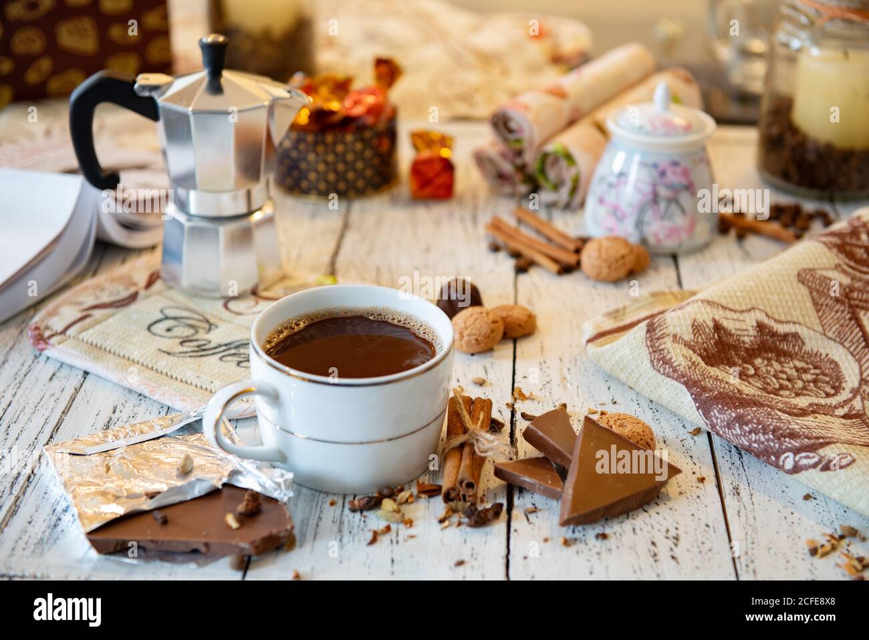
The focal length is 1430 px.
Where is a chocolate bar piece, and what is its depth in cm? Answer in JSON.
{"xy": [200, 526], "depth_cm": 61.0}
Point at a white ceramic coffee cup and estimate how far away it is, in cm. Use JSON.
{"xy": [339, 406], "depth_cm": 61.2}
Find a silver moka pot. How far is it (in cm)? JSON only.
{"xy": [202, 164], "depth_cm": 76.9}
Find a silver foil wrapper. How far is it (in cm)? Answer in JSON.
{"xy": [153, 471], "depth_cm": 63.8}
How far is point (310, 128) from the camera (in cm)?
92.8
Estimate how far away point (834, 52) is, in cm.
90.3
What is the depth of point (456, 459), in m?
0.658
